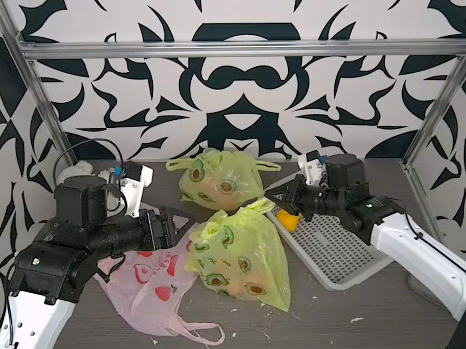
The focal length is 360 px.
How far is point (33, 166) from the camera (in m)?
1.043
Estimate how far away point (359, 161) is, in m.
0.625
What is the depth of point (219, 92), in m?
1.073
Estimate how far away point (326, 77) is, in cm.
104.1
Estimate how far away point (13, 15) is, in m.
0.889
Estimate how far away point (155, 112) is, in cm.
111.6
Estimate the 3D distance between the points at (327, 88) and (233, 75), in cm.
28.5
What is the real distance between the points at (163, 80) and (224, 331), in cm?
71.1
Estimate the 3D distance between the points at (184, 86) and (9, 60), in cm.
46.4
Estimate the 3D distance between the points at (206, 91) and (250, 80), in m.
0.139
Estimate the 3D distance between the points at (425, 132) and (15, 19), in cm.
122.9
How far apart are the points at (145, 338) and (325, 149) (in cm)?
83.1
